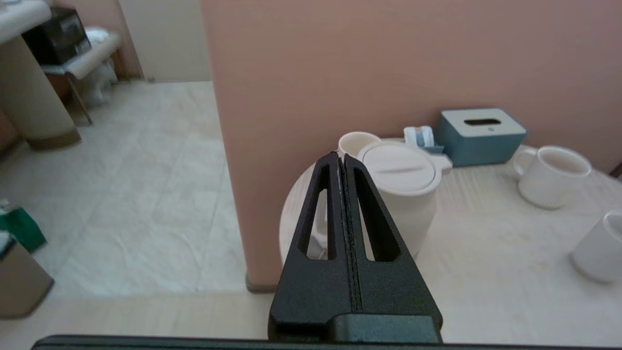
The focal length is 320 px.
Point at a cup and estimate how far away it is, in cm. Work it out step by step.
Location: (556, 173)
Endpoints: (526, 200), (564, 148)
Size in pixels = √((564 − 526)² + (200 − 148)²) = 64 px
True size ≈ 13.1 cm
Distance from the camera = focal length × true size / size in pixels = 320 × 13.1 / 64 = 65.5 cm
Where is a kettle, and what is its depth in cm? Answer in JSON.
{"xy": [406, 170], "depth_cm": 44.6}
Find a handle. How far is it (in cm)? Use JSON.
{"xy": [527, 152], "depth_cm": 66.6}
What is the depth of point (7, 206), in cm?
144.2
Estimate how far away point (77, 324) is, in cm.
121.1
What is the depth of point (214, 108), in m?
2.415
